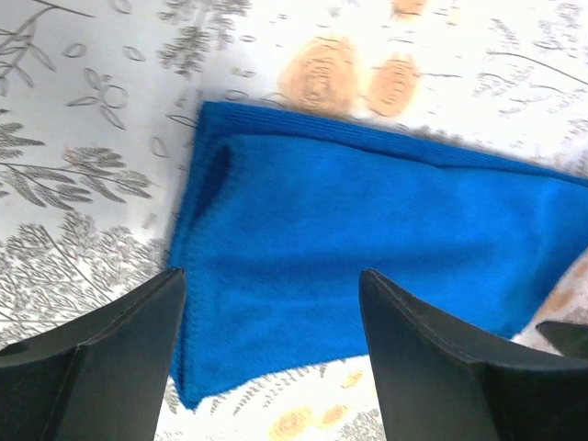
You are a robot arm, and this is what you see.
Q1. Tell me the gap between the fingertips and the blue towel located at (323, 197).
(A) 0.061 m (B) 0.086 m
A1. (A) 0.061 m

